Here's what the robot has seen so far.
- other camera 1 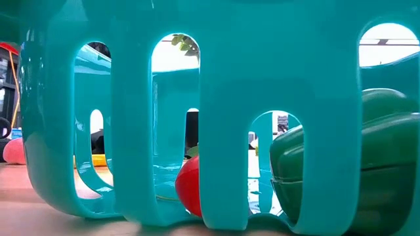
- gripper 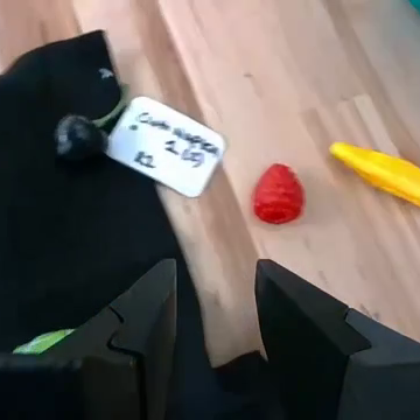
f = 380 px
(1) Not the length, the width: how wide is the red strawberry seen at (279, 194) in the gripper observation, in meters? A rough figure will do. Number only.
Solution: 0.02
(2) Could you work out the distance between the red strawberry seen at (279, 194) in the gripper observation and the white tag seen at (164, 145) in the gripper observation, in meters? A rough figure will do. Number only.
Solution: 0.06
